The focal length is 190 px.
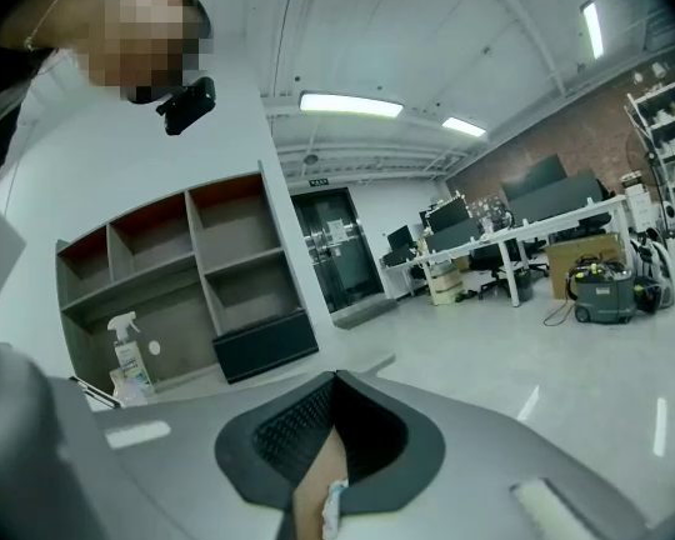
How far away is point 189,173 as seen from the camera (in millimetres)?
613

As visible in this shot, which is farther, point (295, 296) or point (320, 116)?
point (320, 116)

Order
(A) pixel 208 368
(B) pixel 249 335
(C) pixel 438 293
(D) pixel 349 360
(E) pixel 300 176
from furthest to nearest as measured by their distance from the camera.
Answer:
(E) pixel 300 176, (C) pixel 438 293, (A) pixel 208 368, (B) pixel 249 335, (D) pixel 349 360

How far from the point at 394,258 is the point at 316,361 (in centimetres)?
297.5

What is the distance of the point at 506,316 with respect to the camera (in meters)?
1.400

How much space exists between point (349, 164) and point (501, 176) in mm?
3270

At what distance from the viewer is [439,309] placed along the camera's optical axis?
2349 mm

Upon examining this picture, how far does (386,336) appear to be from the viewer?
83.69 inches

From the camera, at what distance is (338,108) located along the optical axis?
5.118ft

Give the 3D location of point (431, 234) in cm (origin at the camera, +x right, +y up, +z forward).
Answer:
(129.7, 50.4, 243.7)

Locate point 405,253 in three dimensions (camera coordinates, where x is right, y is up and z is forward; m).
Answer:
(1.062, 0.271, 2.855)

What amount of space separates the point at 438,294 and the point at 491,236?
45.30 inches

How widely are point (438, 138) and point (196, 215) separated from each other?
4184mm

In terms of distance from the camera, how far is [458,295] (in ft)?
7.675

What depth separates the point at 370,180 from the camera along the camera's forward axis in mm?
3870

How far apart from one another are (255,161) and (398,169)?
389.1 cm

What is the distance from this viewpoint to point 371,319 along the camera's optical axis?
3.032 meters

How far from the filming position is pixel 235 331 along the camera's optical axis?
0.346 meters

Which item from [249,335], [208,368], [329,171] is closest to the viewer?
[249,335]

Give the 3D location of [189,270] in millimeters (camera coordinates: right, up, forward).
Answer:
(-510, 4, 556)

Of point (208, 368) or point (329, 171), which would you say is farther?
point (329, 171)

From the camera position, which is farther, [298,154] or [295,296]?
[298,154]

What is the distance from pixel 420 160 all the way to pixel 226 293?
4578 mm
